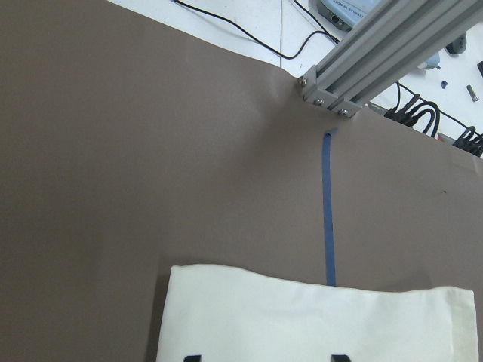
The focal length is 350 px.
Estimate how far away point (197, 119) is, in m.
0.304
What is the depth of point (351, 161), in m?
0.378
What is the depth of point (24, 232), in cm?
21.4
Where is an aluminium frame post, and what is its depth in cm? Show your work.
Position in the image: (376, 52)
Edges: (367, 14), (409, 71)
Span in the image = sqrt((409 - 367)^2 + (71 - 14)^2) = 71 px
True span ≈ 6.6 cm
Distance = focal length * true span / span in the image = 350 * 6.6 / 71 = 32.5 cm
